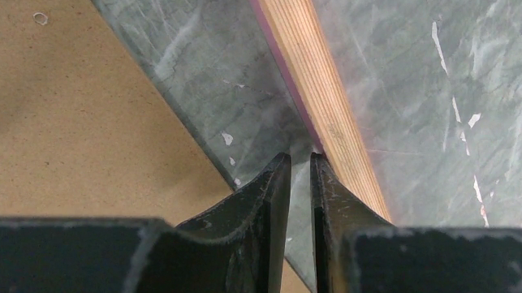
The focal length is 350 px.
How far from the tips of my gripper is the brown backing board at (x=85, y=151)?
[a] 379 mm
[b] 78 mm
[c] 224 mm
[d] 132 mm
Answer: [b] 78 mm
